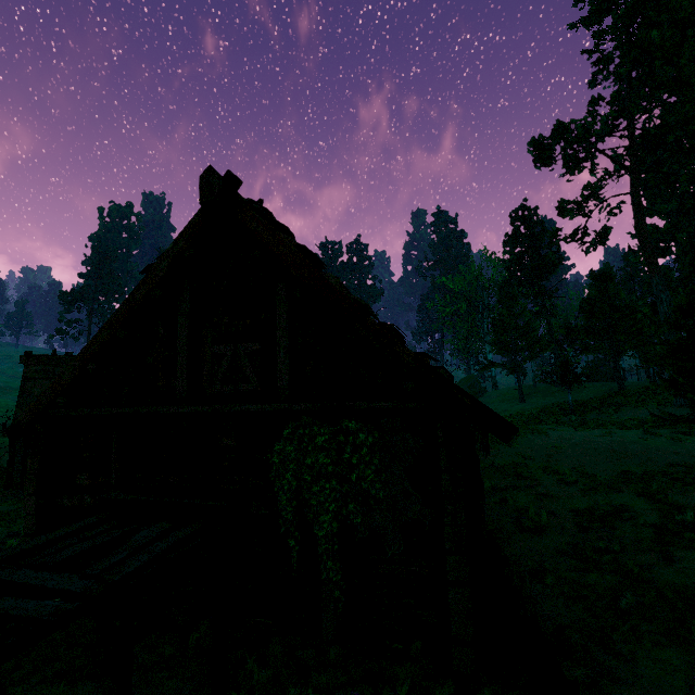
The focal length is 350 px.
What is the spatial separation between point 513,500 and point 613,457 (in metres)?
6.56

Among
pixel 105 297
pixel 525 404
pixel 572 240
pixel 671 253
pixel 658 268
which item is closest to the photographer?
pixel 658 268

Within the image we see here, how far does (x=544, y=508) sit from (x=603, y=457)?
21.4 ft

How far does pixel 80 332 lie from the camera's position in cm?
6297

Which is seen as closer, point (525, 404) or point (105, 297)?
point (525, 404)

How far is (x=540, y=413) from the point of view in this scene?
32250 millimetres

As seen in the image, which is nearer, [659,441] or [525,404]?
[659,441]

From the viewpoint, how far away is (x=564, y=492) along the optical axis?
418 inches

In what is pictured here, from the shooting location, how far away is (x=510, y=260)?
4438cm

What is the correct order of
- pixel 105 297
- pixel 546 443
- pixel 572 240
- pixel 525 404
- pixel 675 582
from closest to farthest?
pixel 675 582, pixel 546 443, pixel 572 240, pixel 525 404, pixel 105 297

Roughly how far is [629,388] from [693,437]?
16.2 m

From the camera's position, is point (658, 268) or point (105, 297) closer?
point (658, 268)

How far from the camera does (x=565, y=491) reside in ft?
35.1

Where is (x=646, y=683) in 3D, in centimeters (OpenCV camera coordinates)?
(349, 392, 405)

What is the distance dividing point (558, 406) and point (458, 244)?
175 feet

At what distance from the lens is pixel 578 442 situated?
637 inches

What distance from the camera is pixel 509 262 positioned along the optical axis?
145ft

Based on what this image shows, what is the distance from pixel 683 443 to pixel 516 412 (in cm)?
1954

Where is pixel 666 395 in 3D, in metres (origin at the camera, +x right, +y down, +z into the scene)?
(23.89, 3.62, 26.05)

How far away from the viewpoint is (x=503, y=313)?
40500 mm

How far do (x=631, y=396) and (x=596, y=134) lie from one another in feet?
69.9

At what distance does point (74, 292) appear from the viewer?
62875mm

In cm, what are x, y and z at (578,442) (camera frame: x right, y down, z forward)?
(1074, 442, 1617)
